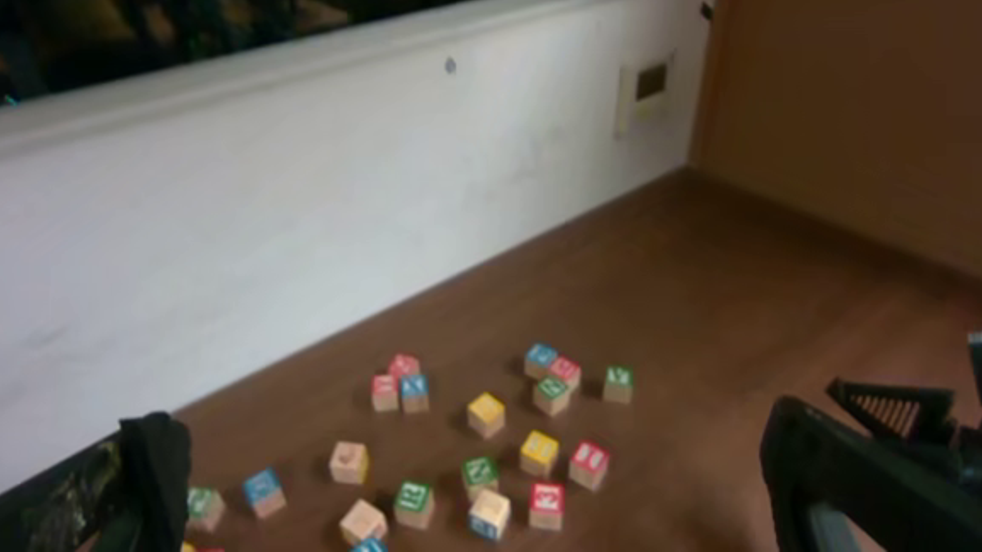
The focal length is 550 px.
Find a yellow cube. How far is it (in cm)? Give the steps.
Position in the image: (542, 447)
Opposite edges: (529, 473), (547, 436)
Size in pixels = √((547 − 529)² + (473 − 436)²) = 41 px
True size ≈ 4.3 cm
Depth = focal length × true size / size in pixels = 550 × 4.3 / 41 = 57.7 cm
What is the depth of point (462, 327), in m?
0.792
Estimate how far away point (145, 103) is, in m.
0.526
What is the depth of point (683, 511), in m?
0.551
